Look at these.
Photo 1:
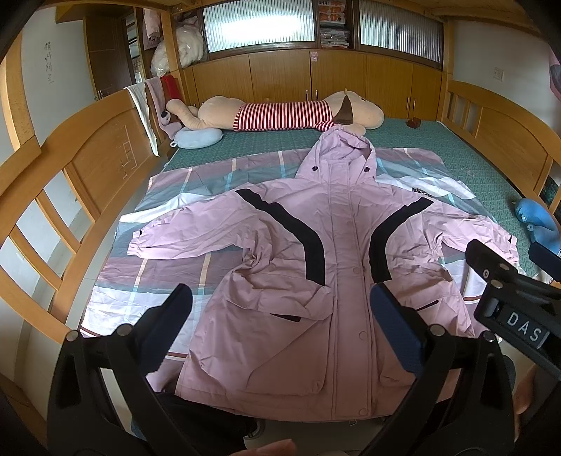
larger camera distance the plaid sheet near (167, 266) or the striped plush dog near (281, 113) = the striped plush dog
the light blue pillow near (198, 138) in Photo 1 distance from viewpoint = 1009 millimetres
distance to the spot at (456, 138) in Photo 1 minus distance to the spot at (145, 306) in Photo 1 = 623 millimetres
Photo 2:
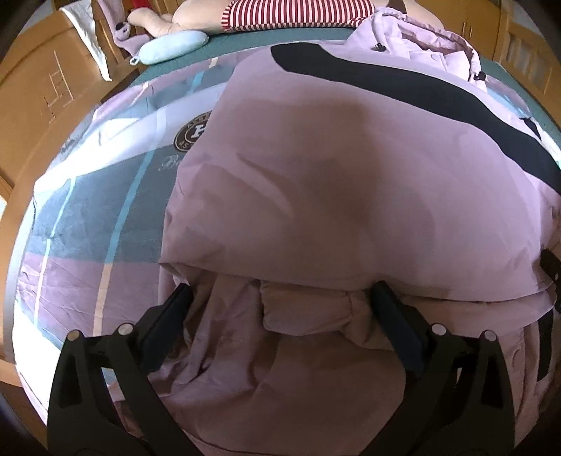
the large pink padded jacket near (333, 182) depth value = 93 millimetres
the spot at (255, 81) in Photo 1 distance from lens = 1169 millimetres
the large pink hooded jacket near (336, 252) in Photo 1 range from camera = 492 millimetres
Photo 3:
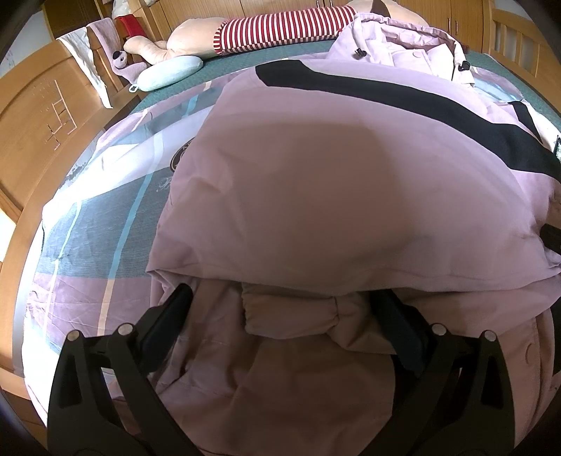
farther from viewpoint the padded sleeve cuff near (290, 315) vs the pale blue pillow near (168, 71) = the pale blue pillow
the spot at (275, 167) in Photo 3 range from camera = 89 millimetres
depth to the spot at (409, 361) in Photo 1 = 61 millimetres
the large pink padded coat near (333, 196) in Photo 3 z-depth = 82 millimetres
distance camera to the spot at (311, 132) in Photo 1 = 1095 millimetres
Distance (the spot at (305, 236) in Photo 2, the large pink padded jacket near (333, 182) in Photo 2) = 27 millimetres
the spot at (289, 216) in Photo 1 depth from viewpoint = 590 millimetres
